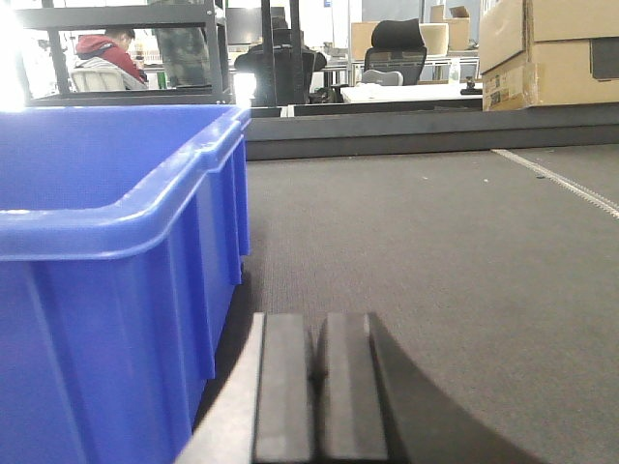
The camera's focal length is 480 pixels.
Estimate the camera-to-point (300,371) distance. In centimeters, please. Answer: 8.9 cm
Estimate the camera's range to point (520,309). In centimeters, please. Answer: 41.5 cm
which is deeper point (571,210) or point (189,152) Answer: Point (571,210)
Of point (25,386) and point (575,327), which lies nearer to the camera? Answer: Point (25,386)
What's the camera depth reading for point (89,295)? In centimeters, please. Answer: 19.4 cm
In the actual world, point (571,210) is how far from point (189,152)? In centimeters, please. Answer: 56.0 cm
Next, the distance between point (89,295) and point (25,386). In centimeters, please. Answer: 6.0 cm
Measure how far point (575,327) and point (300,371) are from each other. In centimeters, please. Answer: 37.5 cm
